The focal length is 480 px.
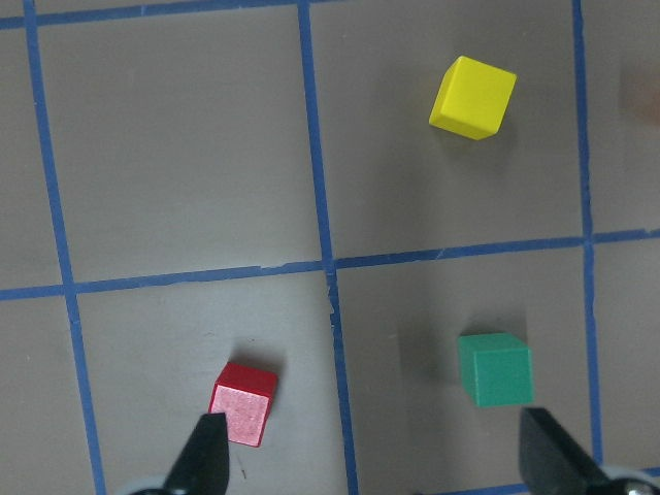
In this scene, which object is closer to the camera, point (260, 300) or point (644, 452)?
point (260, 300)

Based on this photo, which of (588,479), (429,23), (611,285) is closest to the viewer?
(588,479)

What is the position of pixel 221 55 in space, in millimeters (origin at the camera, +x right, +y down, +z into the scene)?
(-91, -154, 383)

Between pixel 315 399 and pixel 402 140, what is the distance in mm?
240

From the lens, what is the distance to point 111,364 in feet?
1.37

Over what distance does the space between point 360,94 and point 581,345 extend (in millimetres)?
294

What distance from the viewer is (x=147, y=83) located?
38.4 centimetres

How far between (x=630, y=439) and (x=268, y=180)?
407 millimetres

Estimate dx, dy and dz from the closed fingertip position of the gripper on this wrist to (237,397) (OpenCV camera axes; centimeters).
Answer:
(-9.1, 6.5, 22.9)

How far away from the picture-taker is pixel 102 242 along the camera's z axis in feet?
1.32

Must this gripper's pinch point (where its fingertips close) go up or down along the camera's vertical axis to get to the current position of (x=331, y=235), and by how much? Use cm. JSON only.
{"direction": "up", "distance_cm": 6.8}

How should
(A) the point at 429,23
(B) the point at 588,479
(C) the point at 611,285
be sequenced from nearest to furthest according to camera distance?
(B) the point at 588,479 → (A) the point at 429,23 → (C) the point at 611,285

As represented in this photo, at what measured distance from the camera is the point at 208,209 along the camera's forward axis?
1.315ft

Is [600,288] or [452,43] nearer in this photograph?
[452,43]

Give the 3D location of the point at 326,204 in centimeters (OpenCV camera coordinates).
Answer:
(-0.7, -3.5, 40.3)

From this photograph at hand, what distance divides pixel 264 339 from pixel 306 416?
0.08 metres

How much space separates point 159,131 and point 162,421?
0.834ft

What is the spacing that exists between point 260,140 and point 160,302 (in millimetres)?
163

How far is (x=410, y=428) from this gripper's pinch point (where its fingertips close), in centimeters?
30.0

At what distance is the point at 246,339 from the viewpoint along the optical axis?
1.374 ft

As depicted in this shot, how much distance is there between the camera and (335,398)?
1.408 feet

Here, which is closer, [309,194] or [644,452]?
[309,194]

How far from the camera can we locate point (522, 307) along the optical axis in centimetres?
41.9

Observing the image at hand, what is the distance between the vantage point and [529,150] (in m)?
0.40

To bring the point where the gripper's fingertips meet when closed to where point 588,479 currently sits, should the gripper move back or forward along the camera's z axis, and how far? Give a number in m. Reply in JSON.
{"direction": "back", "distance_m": 0.052}

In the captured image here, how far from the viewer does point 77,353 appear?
417 millimetres

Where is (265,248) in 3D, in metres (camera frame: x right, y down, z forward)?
(-0.059, 0.001, 0.407)
